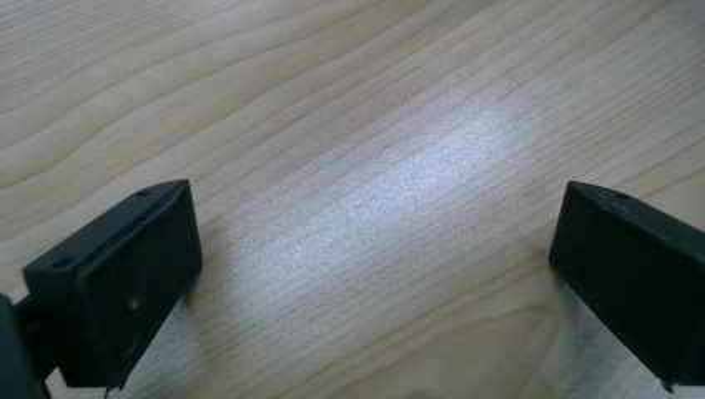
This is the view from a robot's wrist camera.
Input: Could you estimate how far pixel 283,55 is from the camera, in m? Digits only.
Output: 0.127
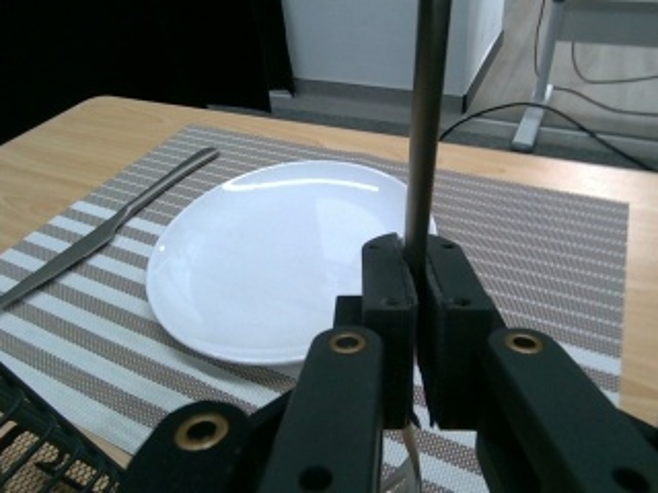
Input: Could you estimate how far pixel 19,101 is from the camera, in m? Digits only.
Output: 1.105
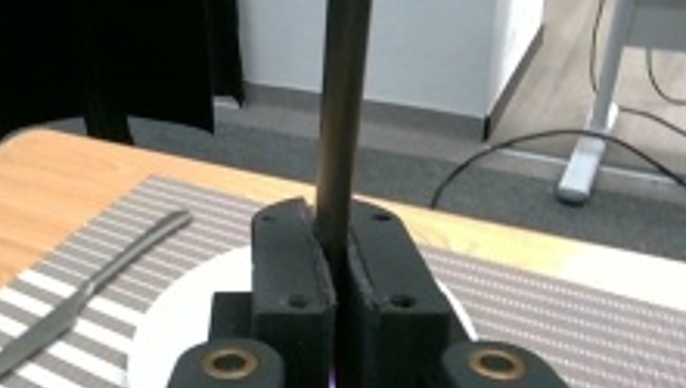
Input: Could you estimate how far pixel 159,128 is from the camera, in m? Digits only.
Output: 2.124
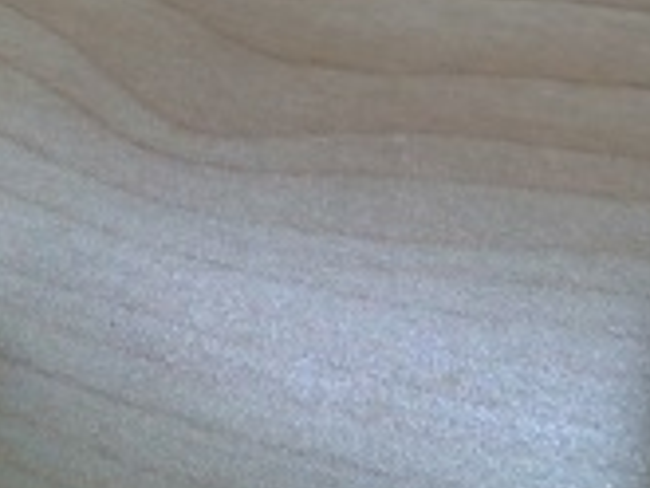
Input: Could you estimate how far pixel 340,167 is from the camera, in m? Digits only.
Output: 0.111
